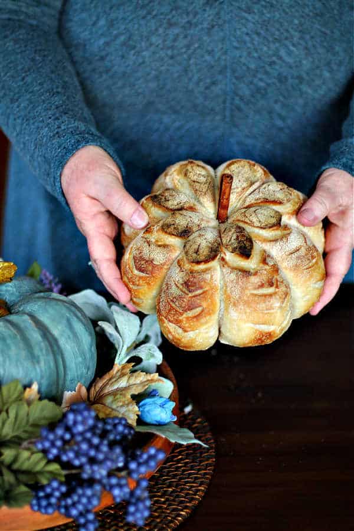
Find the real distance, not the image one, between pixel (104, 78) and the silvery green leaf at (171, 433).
I'd say 51.5 cm.

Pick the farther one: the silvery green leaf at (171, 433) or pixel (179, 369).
I think pixel (179, 369).

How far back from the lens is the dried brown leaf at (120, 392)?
Around 80.5 cm.

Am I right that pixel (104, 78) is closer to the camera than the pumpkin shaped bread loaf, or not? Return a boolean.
false

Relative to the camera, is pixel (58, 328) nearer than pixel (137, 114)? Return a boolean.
true

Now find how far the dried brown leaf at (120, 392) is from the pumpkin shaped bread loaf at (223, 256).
That's roughly 16.9 cm.

